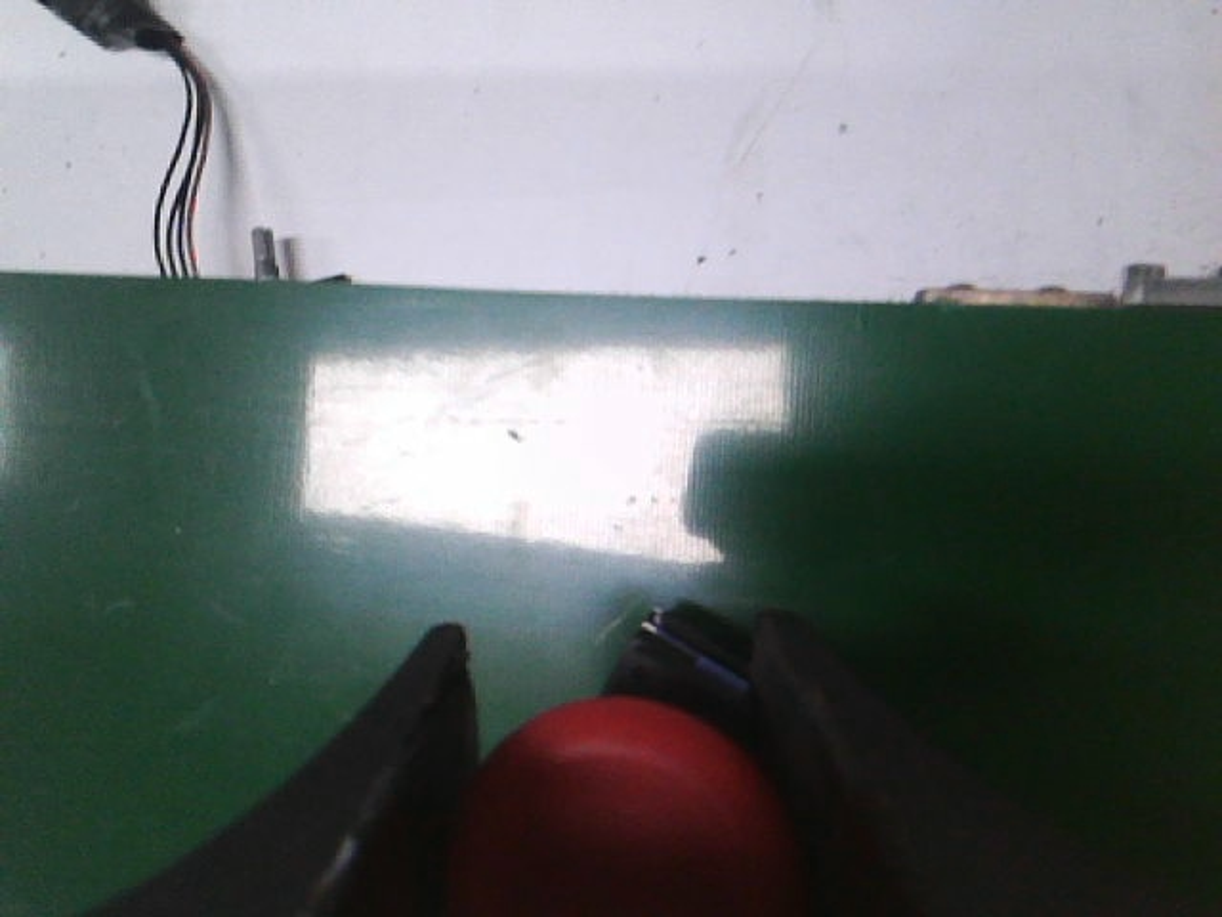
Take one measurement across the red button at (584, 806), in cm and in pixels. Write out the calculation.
True size ≈ 3.2 cm
Opposite edges: (464, 806), (781, 806)
Apparent size = 781 - 464 = 317 px
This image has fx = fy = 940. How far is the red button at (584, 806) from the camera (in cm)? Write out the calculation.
Distance = focal length × true size / apparent size = 940 × 3.2 / 317 = 9.5 cm
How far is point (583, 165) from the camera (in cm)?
25.9
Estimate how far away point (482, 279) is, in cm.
26.2
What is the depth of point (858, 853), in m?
0.07
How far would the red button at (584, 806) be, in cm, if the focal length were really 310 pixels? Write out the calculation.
Distance = focal length × true size / apparent size = 310 × 3.2 / 317 = 3.1 cm
